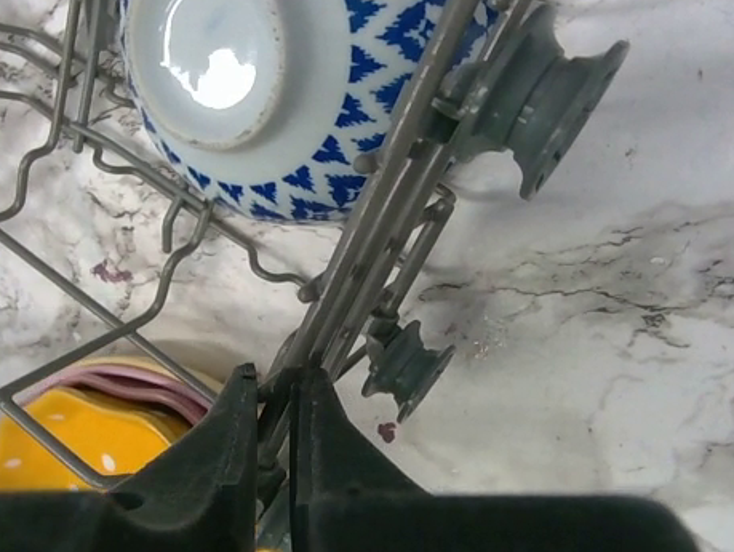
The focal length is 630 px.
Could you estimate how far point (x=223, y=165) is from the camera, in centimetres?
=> about 16.9 centimetres
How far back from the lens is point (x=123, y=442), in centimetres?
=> about 23.8 centimetres
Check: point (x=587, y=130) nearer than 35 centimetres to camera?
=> yes
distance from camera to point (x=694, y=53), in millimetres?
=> about 167 millimetres
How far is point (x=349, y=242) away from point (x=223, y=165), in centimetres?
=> about 6.0 centimetres
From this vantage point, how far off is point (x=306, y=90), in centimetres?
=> about 15.0 centimetres
